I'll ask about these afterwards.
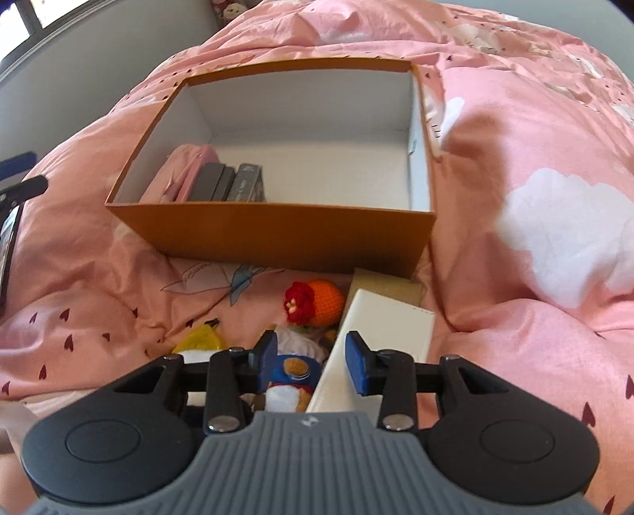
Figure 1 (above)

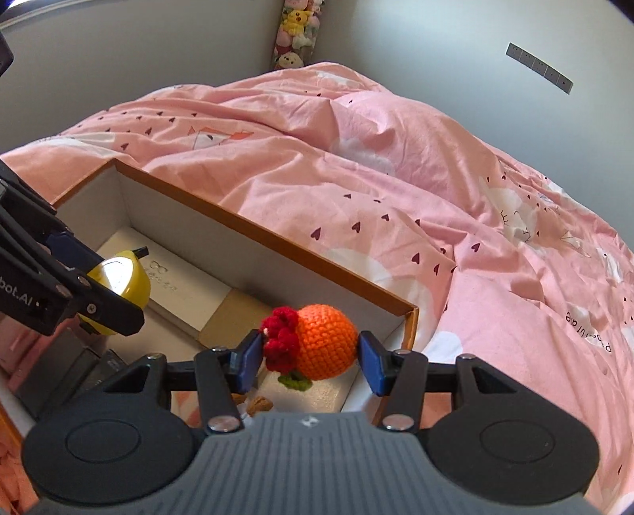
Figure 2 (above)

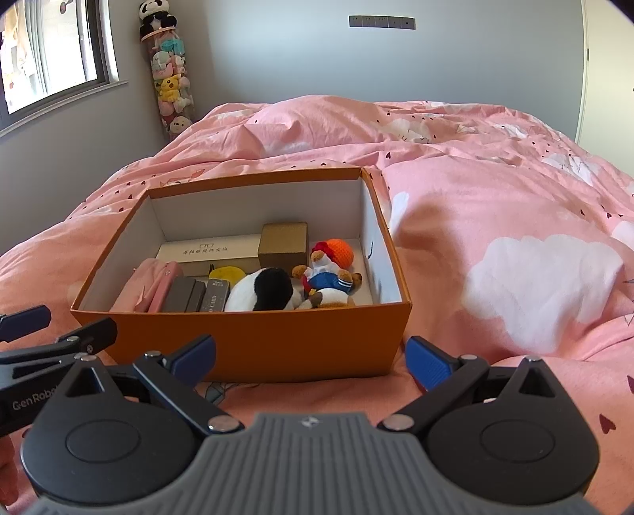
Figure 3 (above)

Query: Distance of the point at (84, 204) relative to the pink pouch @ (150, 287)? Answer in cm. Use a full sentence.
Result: The 3D distance between the pink pouch @ (150, 287) and the point at (84, 204) comes to 46.3 cm.
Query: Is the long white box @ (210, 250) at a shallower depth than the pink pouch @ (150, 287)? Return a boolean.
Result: False
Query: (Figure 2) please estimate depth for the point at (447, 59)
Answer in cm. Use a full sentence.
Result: The camera is separated from the point at (447, 59) by 133.2 cm.
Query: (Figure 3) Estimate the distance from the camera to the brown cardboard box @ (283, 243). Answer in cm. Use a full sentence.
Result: The brown cardboard box @ (283, 243) lies at roughly 36.7 cm from the camera.
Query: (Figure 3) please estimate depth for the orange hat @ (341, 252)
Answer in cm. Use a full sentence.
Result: The camera sees the orange hat @ (341, 252) at a depth of 36.0 cm.
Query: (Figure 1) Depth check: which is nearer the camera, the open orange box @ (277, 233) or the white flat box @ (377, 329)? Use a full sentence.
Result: Comparing the open orange box @ (277, 233) with the white flat box @ (377, 329), the nearer to the camera is the white flat box.
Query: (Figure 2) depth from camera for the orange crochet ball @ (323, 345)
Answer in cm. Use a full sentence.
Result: The camera's distance to the orange crochet ball @ (323, 345) comes out to 12.8 cm.
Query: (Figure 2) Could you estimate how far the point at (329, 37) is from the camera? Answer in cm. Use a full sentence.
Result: The estimated depth of the point at (329, 37) from the camera is 162.5 cm.
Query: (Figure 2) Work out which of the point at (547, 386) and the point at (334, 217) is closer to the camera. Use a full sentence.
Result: Comparing the point at (547, 386) with the point at (334, 217), the nearer to the camera is the point at (547, 386).
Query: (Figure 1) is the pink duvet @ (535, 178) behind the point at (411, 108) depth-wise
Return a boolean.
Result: False
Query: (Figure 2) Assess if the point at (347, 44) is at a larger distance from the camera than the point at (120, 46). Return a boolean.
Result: True
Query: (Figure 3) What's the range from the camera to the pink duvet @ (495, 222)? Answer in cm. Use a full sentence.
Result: The distance from the camera to the pink duvet @ (495, 222) is 25.6 cm.
